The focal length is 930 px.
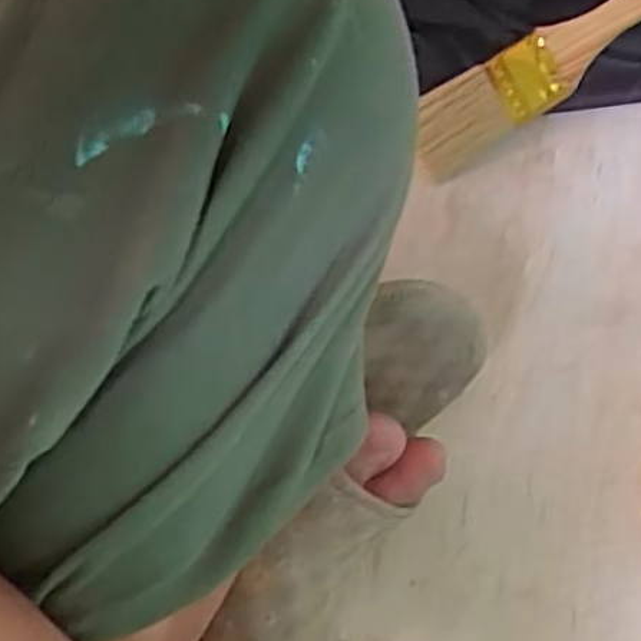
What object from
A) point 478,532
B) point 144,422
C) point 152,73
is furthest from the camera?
point 478,532

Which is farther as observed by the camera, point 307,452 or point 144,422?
point 307,452

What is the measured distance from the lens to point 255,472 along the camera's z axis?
0.715 ft

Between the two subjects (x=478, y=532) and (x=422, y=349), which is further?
(x=478, y=532)

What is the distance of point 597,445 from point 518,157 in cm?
13.7

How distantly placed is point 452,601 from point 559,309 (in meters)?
0.134

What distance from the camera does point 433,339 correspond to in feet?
1.041

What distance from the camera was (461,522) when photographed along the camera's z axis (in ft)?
1.255

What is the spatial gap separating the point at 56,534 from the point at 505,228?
0.268 metres

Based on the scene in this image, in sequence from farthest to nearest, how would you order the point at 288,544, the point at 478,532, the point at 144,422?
the point at 478,532 > the point at 288,544 > the point at 144,422

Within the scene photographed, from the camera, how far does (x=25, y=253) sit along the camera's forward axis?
175 mm

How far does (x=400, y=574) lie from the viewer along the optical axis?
0.379 meters

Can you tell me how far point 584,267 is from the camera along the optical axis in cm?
41.1

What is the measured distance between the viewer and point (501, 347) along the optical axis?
399mm

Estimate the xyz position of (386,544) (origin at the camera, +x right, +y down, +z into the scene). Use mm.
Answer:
(27, 92, 380)

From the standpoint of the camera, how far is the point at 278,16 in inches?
7.00

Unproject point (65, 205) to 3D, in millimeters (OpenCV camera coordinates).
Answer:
(-47, -21, 174)

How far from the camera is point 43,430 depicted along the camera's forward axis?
0.184 m

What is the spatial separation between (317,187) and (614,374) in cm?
24.7

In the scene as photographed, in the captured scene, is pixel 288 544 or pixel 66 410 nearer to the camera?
pixel 66 410

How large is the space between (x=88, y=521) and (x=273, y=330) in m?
0.059

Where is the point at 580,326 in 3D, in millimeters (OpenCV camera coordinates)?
(114, 3, 404)

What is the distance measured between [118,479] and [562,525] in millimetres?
236
